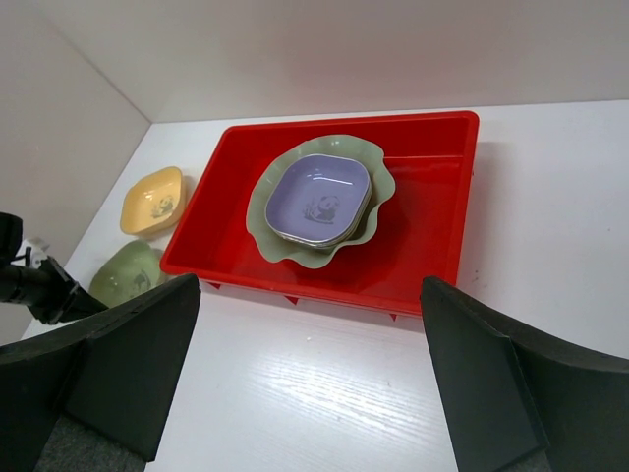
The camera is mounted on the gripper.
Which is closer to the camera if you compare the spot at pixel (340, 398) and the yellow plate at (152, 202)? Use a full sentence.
Of the spot at pixel (340, 398) and the yellow plate at (152, 202), the lower depth value goes to the spot at pixel (340, 398).

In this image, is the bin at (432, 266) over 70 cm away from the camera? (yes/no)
No.

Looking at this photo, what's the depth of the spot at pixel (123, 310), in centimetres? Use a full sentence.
The camera is separated from the spot at pixel (123, 310) by 10.3 cm.

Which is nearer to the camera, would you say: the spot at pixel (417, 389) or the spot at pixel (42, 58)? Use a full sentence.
Measured from the camera, the closer of the spot at pixel (417, 389) and the spot at pixel (42, 58) is the spot at pixel (417, 389).

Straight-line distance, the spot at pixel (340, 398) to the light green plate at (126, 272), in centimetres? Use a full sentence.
Measured point to point, the spot at pixel (340, 398) and the light green plate at (126, 272) are 47.5 cm apart.

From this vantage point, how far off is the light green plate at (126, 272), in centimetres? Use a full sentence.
The camera is separated from the light green plate at (126, 272) by 71.4 cm.

